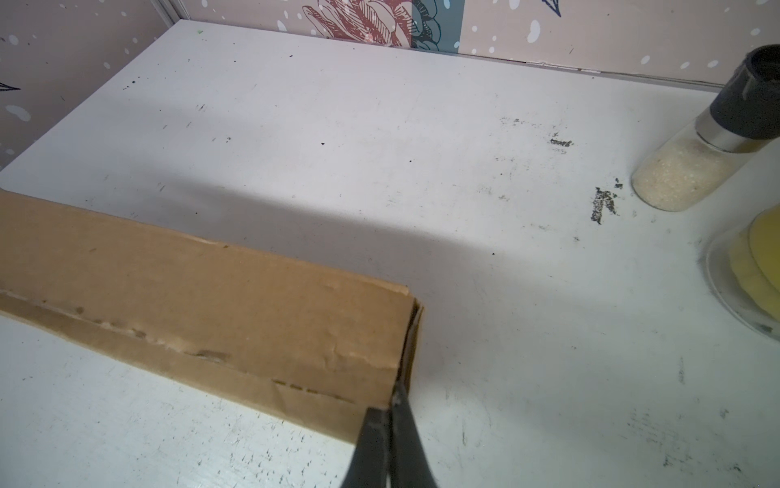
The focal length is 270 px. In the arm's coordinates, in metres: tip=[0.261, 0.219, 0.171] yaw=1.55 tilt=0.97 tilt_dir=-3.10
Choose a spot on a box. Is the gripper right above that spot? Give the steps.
Box: at (291, 336)
Going straight down, the gripper lands at: (402, 398)
Offset right in the image ≈ -0.031 m
Offset up in the image ≈ 0.016 m
Image right, in the arm's axes = (cos(yaw), sin(yaw)) = (cos(1.55), sin(1.55)) = (0.021, 1.000)
Image up, in the arm's axes = (-sin(yaw), cos(yaw)) = (-1.000, 0.021)
Move = offset right · image right + offset up · image up = -0.031 · (0.021, 1.000) + 0.016 · (-1.000, 0.021) = (-0.017, -0.031) m
Target = tip + move = (0.261, 0.219) + (-0.017, -0.031) = (0.244, 0.188) m
Length of the move = √((-0.017)² + (-0.031)²) = 0.035 m
Lined up (within 0.02 m)? 0.035 ≥ 0.02, so no
